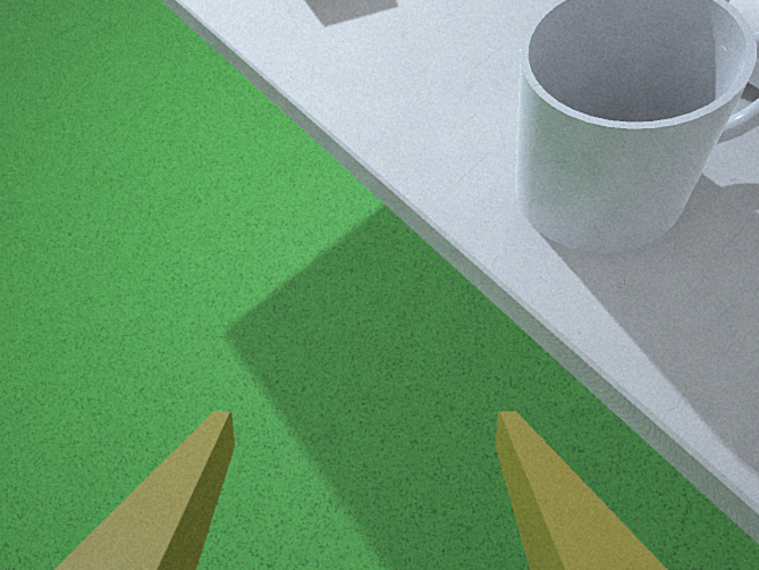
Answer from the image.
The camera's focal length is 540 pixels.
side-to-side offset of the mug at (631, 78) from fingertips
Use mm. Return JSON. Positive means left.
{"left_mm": -124}
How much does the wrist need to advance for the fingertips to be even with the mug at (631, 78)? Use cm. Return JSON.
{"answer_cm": 15.5}
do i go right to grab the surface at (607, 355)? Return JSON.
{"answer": true}
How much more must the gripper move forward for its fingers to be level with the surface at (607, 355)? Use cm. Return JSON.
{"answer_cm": 8.6}
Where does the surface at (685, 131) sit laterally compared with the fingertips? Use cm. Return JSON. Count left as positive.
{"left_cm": -10.8}
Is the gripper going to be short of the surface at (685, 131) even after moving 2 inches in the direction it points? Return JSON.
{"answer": true}
